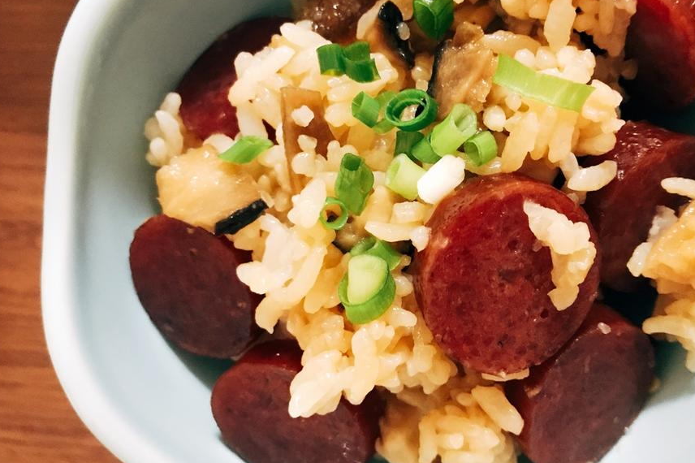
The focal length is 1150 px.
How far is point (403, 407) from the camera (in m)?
0.20
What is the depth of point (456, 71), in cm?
18.6
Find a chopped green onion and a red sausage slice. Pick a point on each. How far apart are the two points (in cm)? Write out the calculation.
Chopped green onion: pixel (541, 84), depth ≈ 18.1 cm
Red sausage slice: pixel (496, 276), depth ≈ 18.4 cm
Gap in the image plane ≈ 3.1 cm
Depth gap = 18.4 - 18.1 = 0.3 cm
Straight-line distance = sqrt(gap in the image plane^2 + depth gap^2) = sqrt(3.1^2 + 0.3^2) = 3.1 cm
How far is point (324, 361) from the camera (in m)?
0.19
